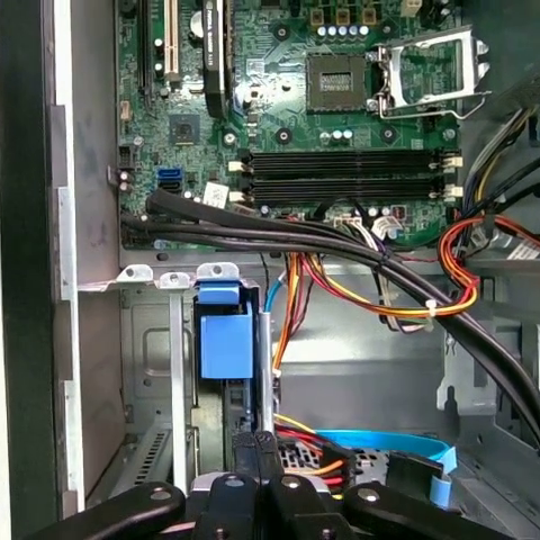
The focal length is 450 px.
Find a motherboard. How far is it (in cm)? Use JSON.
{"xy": [248, 106], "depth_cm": 31.9}
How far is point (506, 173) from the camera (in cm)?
32.3
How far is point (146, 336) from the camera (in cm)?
34.1
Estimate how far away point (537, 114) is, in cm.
31.5
